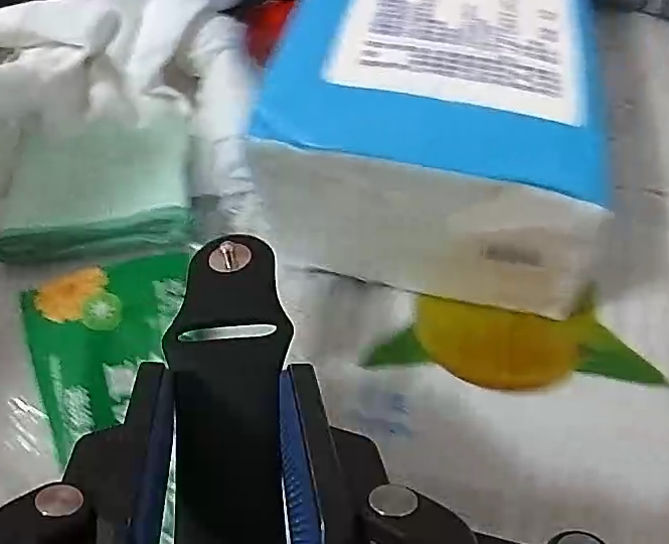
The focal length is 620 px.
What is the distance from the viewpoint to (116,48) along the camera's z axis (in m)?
0.220

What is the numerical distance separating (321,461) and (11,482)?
4.39 inches

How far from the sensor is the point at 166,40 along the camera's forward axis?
0.219m

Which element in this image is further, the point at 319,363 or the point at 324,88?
the point at 319,363

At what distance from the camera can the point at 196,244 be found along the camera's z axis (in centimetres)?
19.1

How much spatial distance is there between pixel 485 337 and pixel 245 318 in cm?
7.5

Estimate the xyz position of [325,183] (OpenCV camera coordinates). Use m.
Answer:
(-0.002, -0.021, 0.148)

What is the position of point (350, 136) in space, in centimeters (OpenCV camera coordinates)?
(0.4, -3.0, 13.8)

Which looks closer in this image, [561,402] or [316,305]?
[561,402]

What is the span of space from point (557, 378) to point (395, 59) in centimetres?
9.4

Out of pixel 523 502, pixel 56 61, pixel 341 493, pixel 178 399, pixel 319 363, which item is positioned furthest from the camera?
pixel 56 61

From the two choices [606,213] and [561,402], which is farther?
[561,402]

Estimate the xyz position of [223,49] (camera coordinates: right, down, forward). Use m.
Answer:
(-0.041, -0.084, 0.223)

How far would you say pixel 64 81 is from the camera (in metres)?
0.214

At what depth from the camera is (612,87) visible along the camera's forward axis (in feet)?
0.726

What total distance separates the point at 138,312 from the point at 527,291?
107mm

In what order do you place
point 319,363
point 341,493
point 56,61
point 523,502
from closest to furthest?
point 341,493, point 523,502, point 319,363, point 56,61

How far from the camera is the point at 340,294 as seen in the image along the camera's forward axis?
0.180 m

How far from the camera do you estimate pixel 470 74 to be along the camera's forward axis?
14.6cm

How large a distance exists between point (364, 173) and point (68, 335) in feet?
0.307

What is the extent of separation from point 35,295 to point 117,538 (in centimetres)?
12.2

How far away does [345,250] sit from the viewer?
169 millimetres

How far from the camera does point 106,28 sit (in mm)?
218
